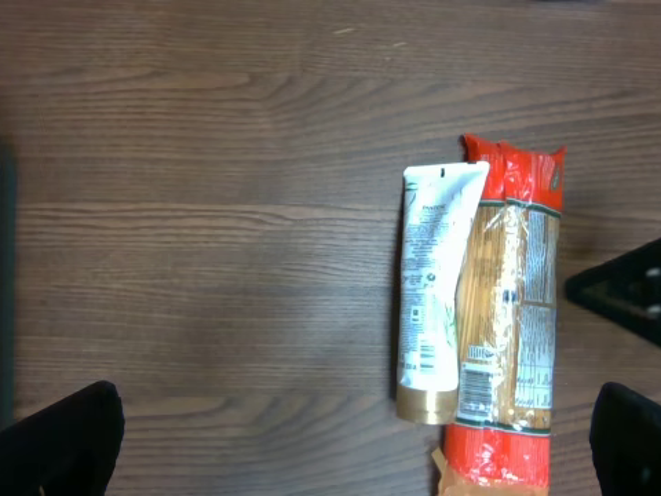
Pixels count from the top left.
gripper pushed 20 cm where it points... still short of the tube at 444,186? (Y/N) Y
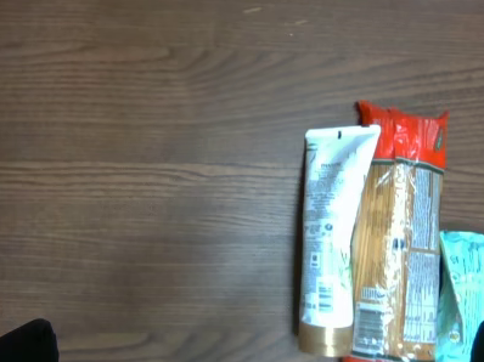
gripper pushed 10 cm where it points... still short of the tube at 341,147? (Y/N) Y
